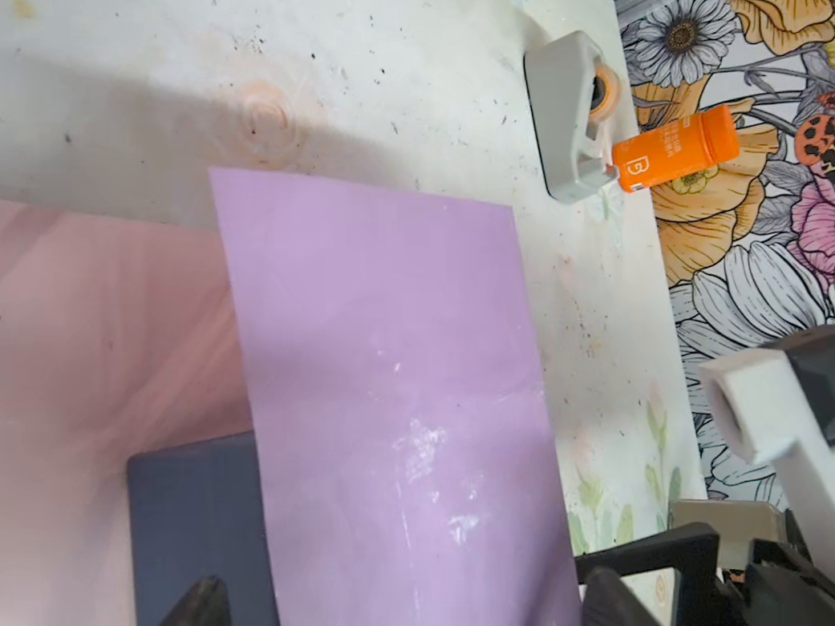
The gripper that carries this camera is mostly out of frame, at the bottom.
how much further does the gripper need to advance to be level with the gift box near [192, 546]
Around 1.6 in to go.
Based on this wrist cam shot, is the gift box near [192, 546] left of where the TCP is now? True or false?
true
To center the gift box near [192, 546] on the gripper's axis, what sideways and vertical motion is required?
The gripper should go 2.2 in left and 1.3 in down.
